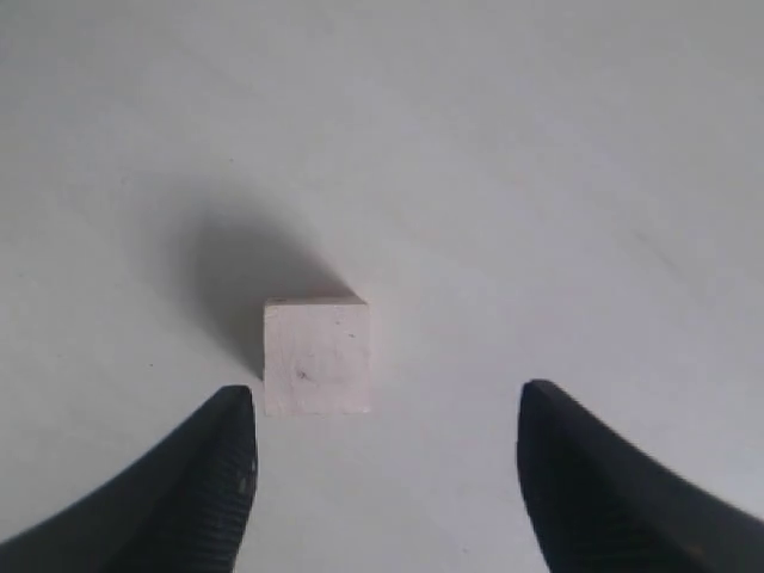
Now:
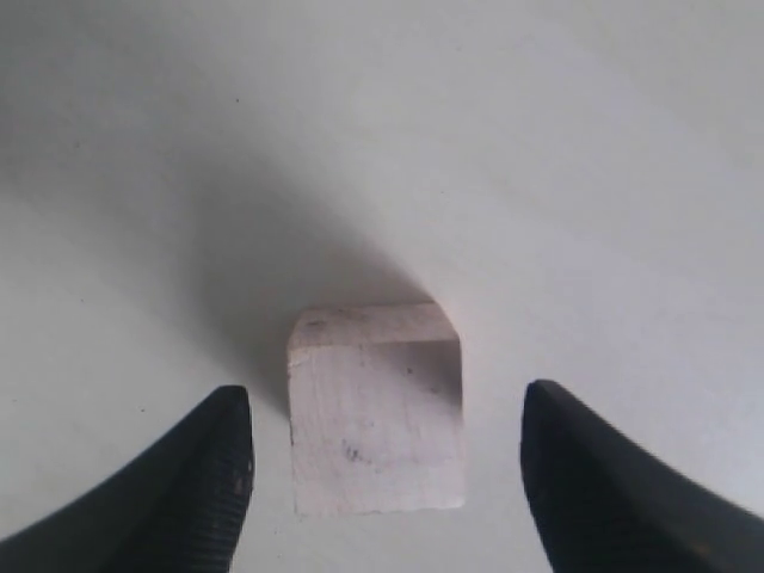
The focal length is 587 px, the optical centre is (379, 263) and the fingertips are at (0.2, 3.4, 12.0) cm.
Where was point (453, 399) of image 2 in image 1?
[364, 342]
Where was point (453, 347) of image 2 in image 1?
[364, 310]
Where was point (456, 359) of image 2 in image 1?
[366, 319]
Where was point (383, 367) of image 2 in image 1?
[321, 320]
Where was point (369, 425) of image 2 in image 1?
[312, 356]
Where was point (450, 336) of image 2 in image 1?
[363, 304]
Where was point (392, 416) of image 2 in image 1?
[326, 350]
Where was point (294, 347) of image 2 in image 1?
[268, 305]
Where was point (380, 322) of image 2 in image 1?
[319, 298]
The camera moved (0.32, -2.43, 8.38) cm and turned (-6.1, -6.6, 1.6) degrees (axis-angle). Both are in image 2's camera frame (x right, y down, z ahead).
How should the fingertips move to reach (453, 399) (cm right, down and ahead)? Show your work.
Same point in image 1: (364, 342)
Lens distortion: small
With the camera's turn undone = (364, 342) rotated by (6.1, 6.6, -1.6) degrees = (433, 279)
Parallax in y = 279 - 399 = -120 px
Pixels from centre = 279 - 263 = 16 px
Depth = (focal length · move down - pixels from centre · move ahead) / parallax = (587 · (-2.43) - 16 · 8.38) / (-120) = (-1426.41 - 134.08) / (-120) = -1560.49 / (-120) = 13.0 cm
Right of the camera = (x - centre x) · depth / focal length = (453 - 379) · 13.0 / 587 = 1.6 cm
Down from the camera = (y - centre y) · depth / focal length = (399 - 263) · 13.0 / 587 = 3.0 cm
Offset = (right, down, depth) - fingertips = (1.6, 3.0, 13.0) - (0.2, 3.4, 12.0) = (1.4, -0.4, 1.0) cm
Is that point where the fingertips would close? maybe
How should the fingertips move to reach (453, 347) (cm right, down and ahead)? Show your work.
Same point in image 1: (364, 310)
Lens distortion: small
With the camera's turn undone = (364, 310) rotated by (6.1, 6.6, -1.6) degrees = (432, 247)
Parallax in y = 247 - 347 = -100 px
Pixels from centre = 247 - 263 = -16 px
Depth = (focal length · move down - pixels from centre · move ahead) / parallax = (587 · (-2.43) - (-16) · 8.38) / (-100) = (-1426.41 - (-134.08)) / (-100) = -1292.33 / (-100) = 12.9 cm
Right of the camera = (x - centre x) · depth / focal length = (453 - 379) · 12.9 / 587 = 1.6 cm
Down from the camera = (y - centre y) · depth / focal length = (347 - 263) · 12.9 / 587 = 1.8 cm
Offset = (right, down, depth) - fingertips = (1.6, 1.8, 12.9) - (0.2, 3.4, 12.0) = (1.4, -1.6, 0.9) cm
Is that point where the fingertips would close? maybe
